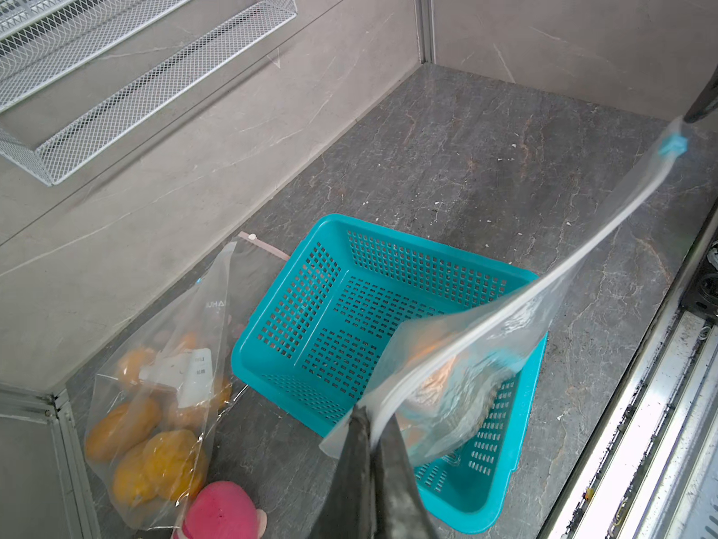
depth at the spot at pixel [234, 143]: 639 millimetres
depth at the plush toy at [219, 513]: 375 millimetres
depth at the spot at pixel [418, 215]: 578 millimetres
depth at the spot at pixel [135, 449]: 427 millimetres
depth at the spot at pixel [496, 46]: 728 millimetres
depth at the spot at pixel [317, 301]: 511 millimetres
